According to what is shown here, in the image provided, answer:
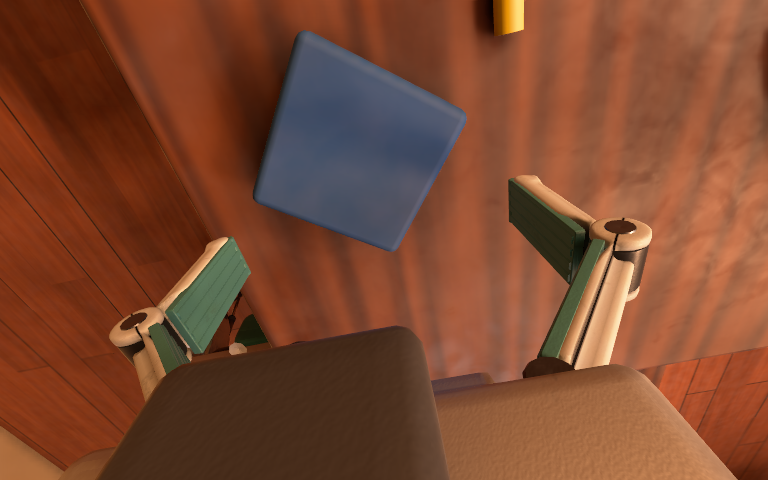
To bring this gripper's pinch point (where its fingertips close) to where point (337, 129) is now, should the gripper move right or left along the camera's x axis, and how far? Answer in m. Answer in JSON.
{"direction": "left", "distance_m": 0.019}

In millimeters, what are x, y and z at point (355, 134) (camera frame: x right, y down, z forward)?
(-16, -59, 179)

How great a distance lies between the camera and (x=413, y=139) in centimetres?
18.2

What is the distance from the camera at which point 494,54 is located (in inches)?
7.63

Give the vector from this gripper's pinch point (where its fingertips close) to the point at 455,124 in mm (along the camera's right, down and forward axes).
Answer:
(46, -57, 6)

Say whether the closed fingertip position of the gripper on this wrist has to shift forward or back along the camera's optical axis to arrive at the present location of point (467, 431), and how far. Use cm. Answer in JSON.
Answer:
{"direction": "back", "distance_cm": 12.7}

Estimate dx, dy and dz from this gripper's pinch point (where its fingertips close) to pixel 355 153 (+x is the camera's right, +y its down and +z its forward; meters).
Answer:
(-0.010, -0.043, 0.012)

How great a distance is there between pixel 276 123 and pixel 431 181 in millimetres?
94

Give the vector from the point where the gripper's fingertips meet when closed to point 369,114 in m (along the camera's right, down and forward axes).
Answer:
(-0.001, -0.061, 0.002)

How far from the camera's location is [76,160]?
0.969 m

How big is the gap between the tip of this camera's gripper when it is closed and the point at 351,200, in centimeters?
3.4

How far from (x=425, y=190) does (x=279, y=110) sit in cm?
9.4

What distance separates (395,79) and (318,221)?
93 mm

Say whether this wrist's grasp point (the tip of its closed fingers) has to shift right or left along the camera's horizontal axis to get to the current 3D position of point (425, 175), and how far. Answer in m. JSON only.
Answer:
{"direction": "right", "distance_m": 0.031}

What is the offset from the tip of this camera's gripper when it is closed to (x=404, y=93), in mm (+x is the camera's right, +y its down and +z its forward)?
(17, -71, -2)

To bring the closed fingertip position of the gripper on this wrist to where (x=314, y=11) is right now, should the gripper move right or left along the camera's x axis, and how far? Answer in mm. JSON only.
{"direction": "left", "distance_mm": 32}

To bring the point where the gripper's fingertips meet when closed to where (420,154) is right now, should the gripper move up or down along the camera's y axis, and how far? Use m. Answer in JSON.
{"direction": "up", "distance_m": 0.043}

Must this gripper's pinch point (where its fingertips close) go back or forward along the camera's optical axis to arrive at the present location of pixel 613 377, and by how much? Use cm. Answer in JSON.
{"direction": "back", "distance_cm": 12.5}

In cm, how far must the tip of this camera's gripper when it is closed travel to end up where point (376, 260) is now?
9.2

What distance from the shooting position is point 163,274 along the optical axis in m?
1.179
